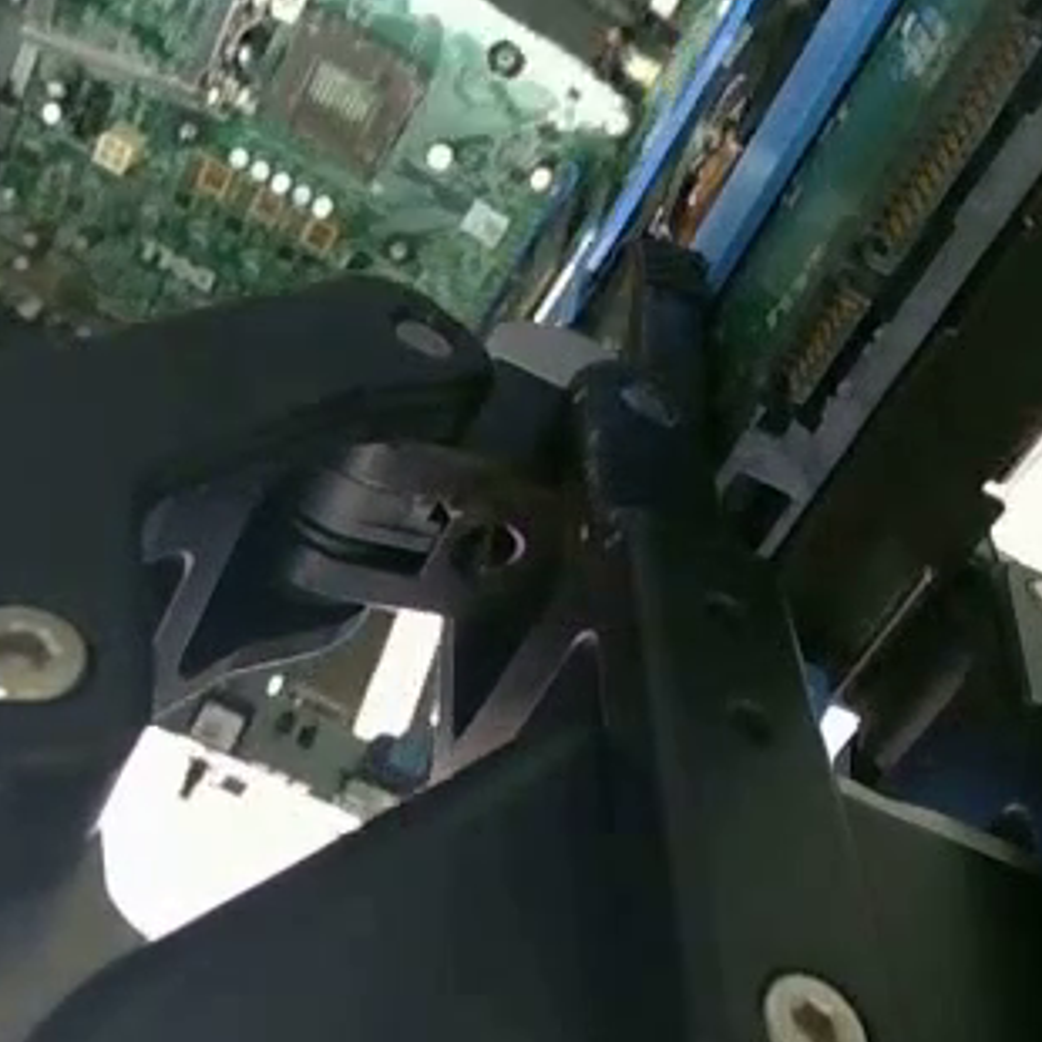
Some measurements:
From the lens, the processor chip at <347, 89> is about 0.410 m away.
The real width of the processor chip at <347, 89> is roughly 0.040 m.
